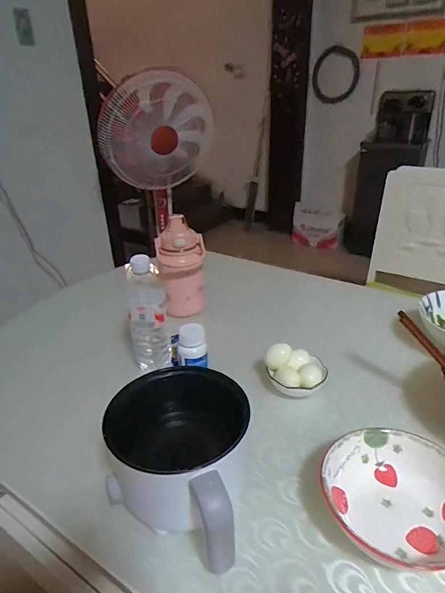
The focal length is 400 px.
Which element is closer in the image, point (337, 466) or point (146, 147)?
point (337, 466)

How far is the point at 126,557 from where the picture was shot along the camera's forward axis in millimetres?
472

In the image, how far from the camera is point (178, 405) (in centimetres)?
56.5

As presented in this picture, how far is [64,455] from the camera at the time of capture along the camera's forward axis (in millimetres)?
1286

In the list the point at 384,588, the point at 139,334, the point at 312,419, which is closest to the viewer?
the point at 384,588

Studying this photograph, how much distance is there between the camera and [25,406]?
3.917ft

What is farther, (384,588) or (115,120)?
(115,120)

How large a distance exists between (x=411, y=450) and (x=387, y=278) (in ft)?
3.93

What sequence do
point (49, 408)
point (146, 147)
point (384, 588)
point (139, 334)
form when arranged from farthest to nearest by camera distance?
point (146, 147) → point (49, 408) → point (139, 334) → point (384, 588)

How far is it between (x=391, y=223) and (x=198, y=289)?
978 mm

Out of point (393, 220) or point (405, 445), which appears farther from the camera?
point (393, 220)

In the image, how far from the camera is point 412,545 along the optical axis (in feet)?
1.49

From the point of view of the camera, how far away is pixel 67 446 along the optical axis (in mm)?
1267

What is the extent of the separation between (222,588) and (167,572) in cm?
6.5

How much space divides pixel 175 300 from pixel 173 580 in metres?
0.54

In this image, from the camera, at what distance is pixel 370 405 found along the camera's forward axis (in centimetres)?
68.9

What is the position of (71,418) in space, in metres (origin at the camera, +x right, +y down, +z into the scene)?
(-0.478, 0.387, 1.278)

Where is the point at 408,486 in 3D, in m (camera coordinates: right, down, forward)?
(0.238, 0.243, 0.516)

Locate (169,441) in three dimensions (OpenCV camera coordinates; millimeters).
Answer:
(-73, 202, 562)

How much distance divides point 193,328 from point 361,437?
1.051 ft

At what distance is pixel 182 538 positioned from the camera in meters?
0.47

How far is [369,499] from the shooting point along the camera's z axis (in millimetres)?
510

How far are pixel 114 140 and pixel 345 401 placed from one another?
116.2cm
